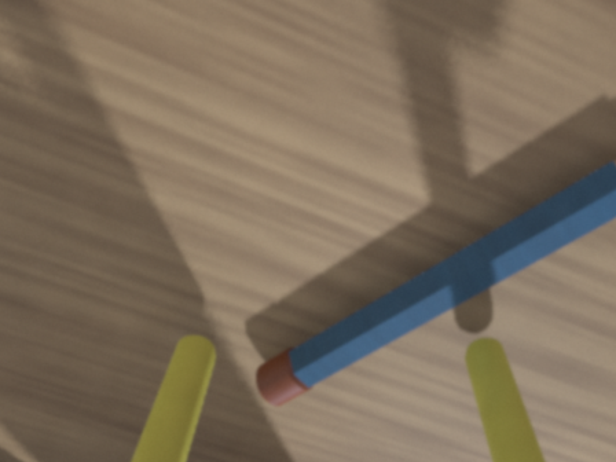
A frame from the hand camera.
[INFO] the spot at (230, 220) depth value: 114 millimeters
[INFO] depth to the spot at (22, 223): 119 millimeters
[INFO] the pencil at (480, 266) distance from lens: 103 millimeters
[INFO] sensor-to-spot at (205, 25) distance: 95 millimeters
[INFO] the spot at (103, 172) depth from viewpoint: 111 millimeters
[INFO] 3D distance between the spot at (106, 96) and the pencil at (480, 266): 77 millimeters
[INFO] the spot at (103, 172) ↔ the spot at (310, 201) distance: 41 millimeters
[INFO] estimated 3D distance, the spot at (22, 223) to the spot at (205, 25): 59 millimeters
